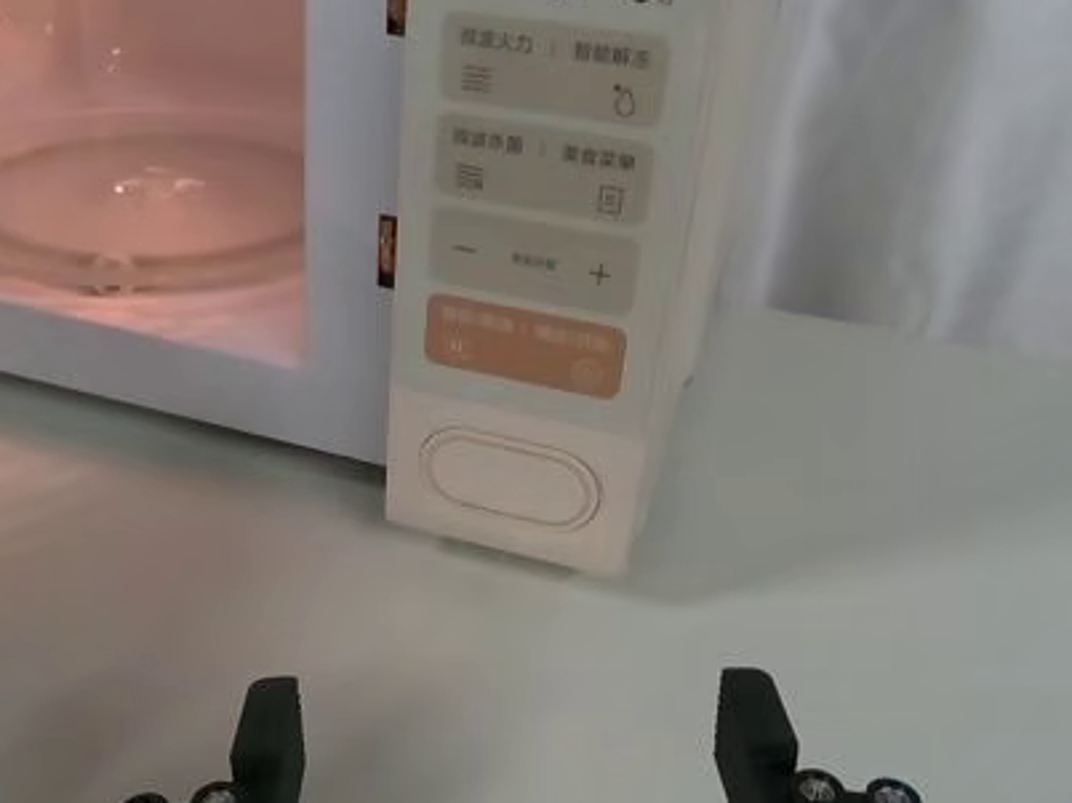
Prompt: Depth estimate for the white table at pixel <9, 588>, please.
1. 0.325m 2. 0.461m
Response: 1

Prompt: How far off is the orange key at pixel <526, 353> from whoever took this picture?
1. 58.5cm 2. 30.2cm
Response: 2

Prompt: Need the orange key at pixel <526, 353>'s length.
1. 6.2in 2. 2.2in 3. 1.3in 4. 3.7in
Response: 2

